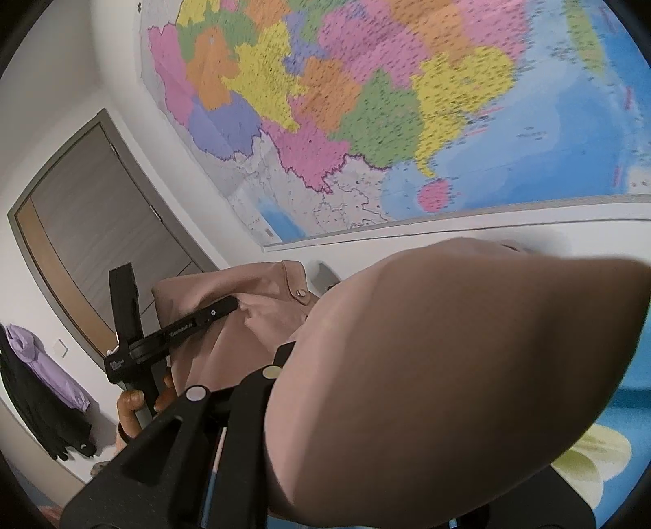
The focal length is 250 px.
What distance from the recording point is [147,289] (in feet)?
3.359

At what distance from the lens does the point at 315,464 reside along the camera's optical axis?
44 mm

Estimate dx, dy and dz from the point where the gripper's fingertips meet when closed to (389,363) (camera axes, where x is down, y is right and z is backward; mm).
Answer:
(-12, 15, 70)

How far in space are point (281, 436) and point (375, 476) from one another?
0.083 feet

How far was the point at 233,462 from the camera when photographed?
0.042 m

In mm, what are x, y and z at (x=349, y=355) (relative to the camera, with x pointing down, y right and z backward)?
(24, 6, -63)

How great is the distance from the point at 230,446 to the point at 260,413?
0.014m

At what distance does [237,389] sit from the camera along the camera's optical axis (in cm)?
7.0

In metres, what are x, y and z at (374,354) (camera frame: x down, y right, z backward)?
(0.023, 0.012, -0.061)

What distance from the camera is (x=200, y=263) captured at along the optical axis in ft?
3.824

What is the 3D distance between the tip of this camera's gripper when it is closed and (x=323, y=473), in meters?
0.088

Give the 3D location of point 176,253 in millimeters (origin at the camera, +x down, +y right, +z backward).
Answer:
(-67, -778, -1118)

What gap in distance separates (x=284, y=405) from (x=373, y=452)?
0.027 metres

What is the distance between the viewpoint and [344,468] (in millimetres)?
42

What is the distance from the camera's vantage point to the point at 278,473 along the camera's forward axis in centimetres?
4.3

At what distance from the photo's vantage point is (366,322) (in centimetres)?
6.8

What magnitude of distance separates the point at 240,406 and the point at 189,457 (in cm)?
2.4

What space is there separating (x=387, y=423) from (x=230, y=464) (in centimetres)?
3.9

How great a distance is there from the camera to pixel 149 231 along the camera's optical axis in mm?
1041

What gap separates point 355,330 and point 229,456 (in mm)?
49
